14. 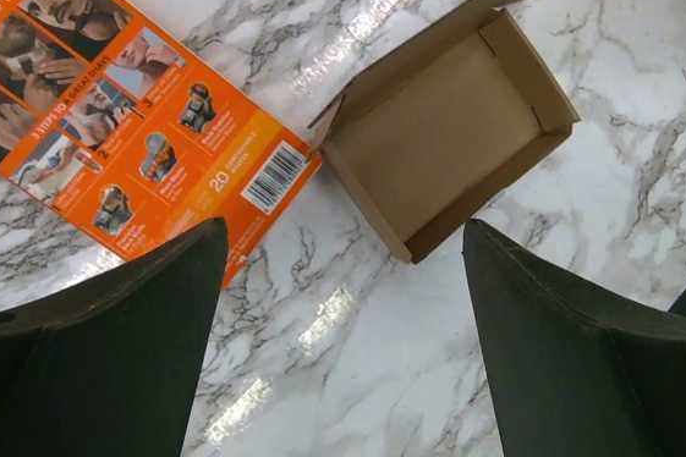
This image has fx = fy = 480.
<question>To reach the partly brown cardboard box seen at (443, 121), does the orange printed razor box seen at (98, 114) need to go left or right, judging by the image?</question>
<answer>right</answer>
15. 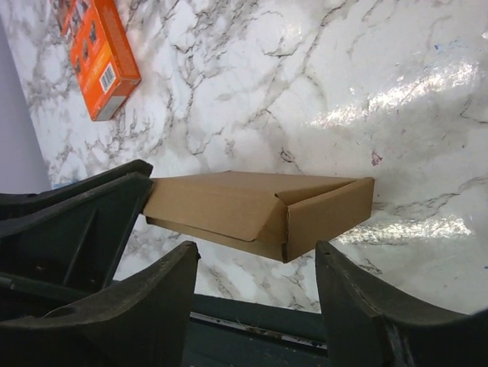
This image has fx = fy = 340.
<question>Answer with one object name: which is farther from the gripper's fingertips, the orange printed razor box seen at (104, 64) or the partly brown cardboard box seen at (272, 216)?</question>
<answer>orange printed razor box</answer>
